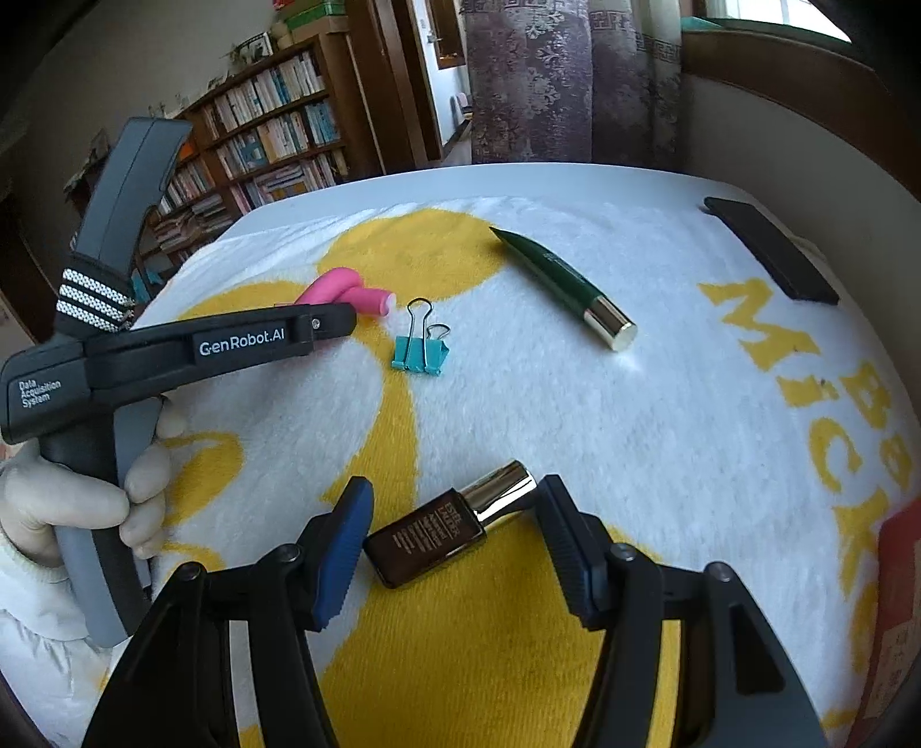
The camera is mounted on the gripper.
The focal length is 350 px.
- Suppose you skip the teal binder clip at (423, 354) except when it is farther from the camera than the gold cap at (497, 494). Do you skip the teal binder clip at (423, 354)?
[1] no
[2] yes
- 1
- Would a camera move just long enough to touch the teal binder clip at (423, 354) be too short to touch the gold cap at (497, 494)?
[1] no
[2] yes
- 1
